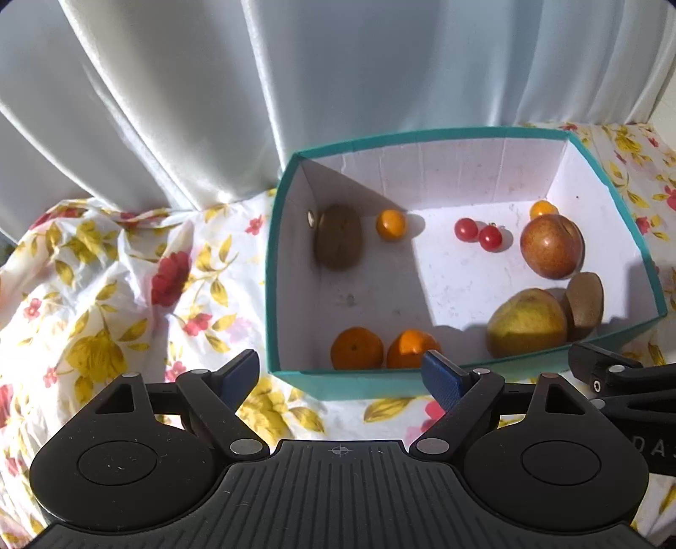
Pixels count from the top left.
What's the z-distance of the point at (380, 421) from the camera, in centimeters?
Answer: 24.8cm
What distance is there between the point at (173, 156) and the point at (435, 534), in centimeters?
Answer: 39.8cm
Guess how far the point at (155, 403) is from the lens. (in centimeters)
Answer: 8.3cm
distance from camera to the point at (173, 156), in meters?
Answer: 0.319m
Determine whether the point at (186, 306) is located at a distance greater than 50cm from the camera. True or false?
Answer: false
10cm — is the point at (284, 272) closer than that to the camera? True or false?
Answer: false
